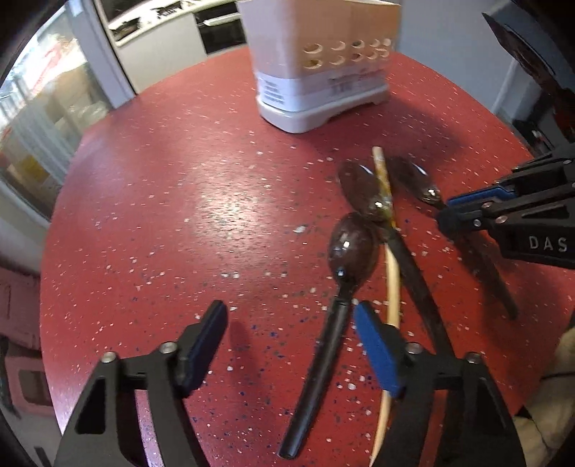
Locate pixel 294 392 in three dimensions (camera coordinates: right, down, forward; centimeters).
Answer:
(0.2, 8.6, 11.0)

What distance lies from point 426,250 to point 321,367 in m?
0.105

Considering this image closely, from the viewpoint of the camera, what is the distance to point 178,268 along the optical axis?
0.149 m

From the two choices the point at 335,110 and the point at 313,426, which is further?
the point at 335,110

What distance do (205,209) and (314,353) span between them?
132 mm

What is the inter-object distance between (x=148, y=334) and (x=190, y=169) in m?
0.151

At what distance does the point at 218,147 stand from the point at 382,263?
0.595ft

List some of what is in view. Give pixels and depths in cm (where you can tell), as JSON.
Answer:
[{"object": "oven", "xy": [215, 28]}, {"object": "chopstick", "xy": [391, 280], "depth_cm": 12.6}]

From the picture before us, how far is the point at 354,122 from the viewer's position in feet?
0.637

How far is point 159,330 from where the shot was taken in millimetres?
131

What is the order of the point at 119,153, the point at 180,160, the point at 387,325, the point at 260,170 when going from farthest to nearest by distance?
the point at 119,153 > the point at 180,160 > the point at 260,170 > the point at 387,325

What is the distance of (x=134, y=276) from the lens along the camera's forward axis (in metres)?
0.150

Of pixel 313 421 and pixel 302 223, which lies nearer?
pixel 313 421

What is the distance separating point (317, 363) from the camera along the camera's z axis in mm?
114

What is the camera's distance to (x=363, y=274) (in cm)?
13.0

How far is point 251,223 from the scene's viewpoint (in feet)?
0.515

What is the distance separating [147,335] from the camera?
0.130 m

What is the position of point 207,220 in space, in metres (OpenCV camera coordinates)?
(-0.064, -0.020, 0.163)
